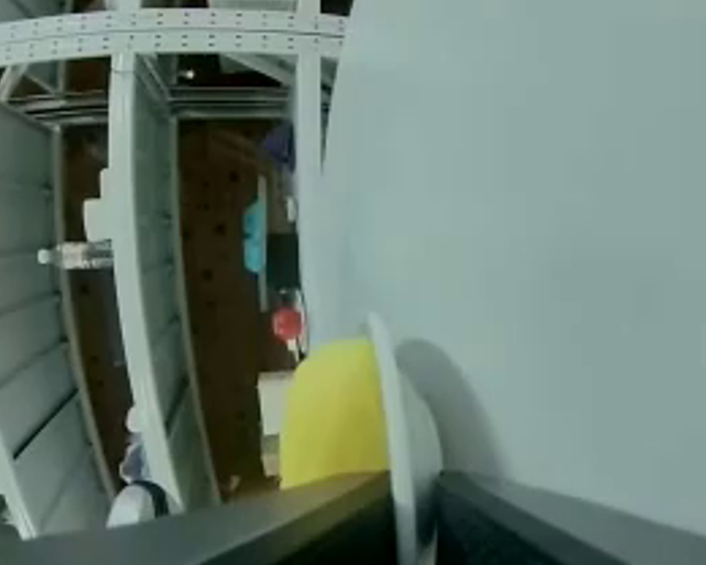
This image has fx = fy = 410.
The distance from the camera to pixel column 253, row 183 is 1.523 meters.
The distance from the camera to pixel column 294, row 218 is 1.036 meters.
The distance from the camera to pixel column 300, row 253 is 1.027 meters.
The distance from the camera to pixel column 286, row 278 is 1.043 meters.
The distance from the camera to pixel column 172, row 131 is 1.363 meters.
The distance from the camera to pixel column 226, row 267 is 1.541 meters.
